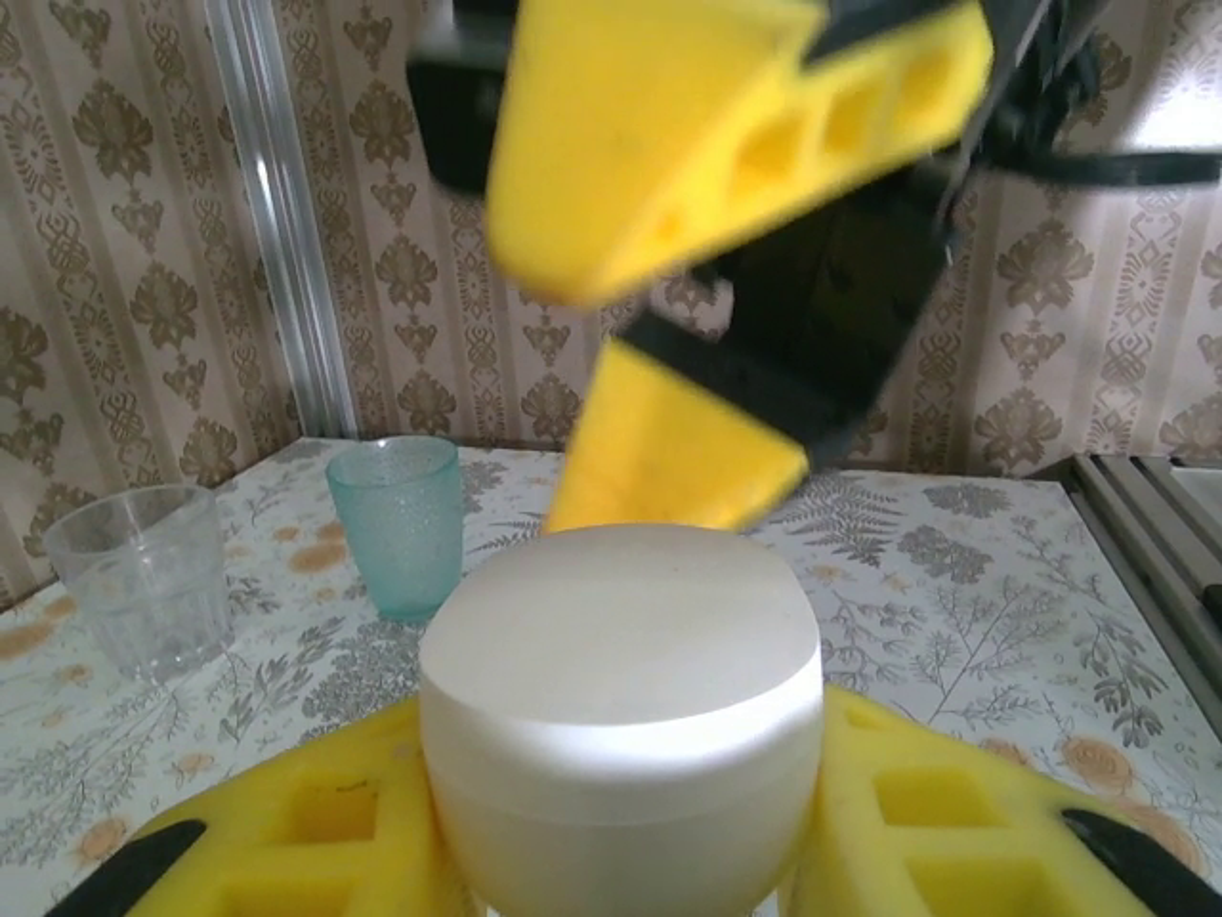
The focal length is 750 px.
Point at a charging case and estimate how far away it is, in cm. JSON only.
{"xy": [621, 717], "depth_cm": 5.7}
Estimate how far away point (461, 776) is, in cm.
6.1
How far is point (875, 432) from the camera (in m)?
0.666
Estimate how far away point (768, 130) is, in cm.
7.9
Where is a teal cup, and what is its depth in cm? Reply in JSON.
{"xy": [396, 520], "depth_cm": 42.1}
